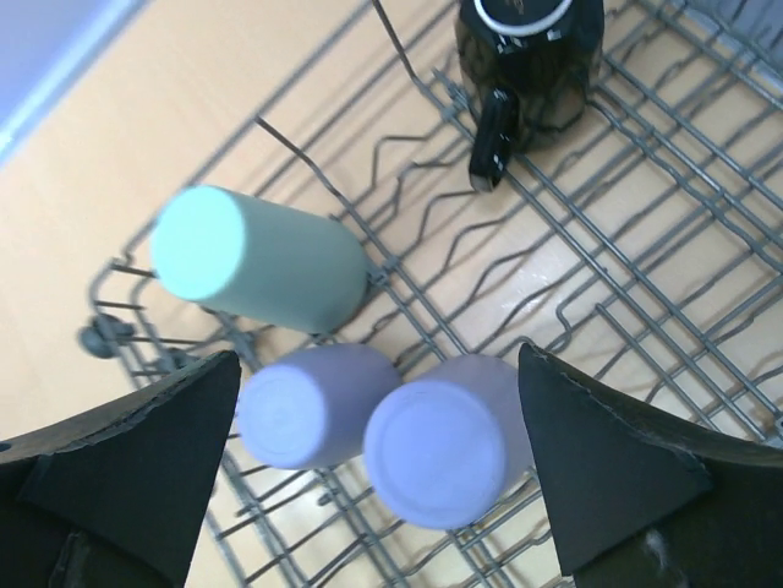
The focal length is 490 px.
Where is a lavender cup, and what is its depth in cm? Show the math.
Pixel: (447, 444)
Opposite edges: (416, 379), (489, 508)
Span in pixels = √((489 - 416)² + (508 - 379)²) = 148 px
Physical span ≈ 5.8 cm
Distance = focal length · physical span / span in pixels = 490 · 5.8 / 148 = 19.2 cm
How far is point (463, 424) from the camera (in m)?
0.20
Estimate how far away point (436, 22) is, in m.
0.34
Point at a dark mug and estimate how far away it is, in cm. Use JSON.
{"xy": [529, 52], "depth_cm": 22.7}
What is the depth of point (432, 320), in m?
0.34
